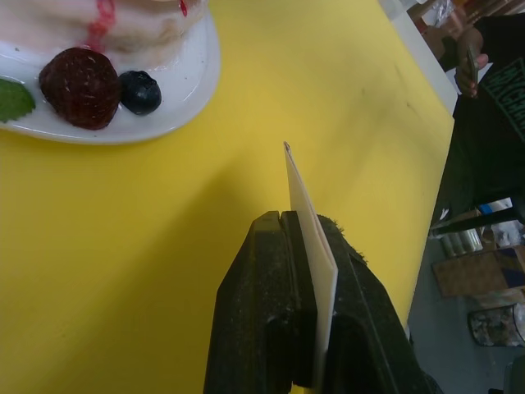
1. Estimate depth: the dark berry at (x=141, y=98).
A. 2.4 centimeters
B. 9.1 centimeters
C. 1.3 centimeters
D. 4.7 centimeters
B.
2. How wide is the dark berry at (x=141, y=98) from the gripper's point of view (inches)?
0.4 inches
